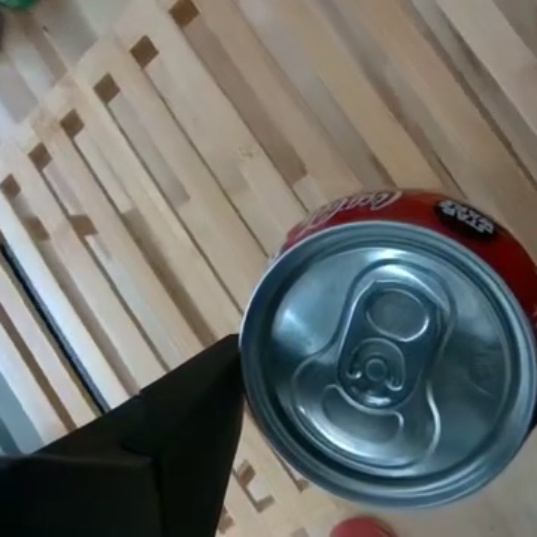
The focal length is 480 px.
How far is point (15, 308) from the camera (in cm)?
27.4
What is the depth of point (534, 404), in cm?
8.4
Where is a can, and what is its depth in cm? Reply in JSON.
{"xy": [400, 336], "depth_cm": 8.9}
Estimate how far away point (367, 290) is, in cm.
8.9
